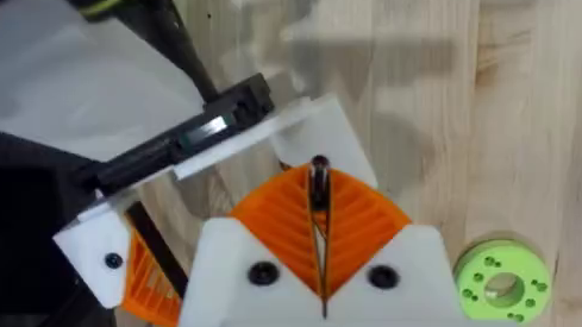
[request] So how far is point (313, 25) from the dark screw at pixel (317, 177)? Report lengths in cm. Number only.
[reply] 23.5
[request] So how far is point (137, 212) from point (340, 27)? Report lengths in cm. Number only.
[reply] 23.3
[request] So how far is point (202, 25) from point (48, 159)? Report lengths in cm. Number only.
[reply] 116.2
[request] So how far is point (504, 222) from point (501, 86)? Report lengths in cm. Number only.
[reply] 13.1
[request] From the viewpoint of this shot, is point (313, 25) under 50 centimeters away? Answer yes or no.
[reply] yes
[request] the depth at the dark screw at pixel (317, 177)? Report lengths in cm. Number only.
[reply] 18.2
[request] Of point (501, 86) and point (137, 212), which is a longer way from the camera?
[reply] point (501, 86)
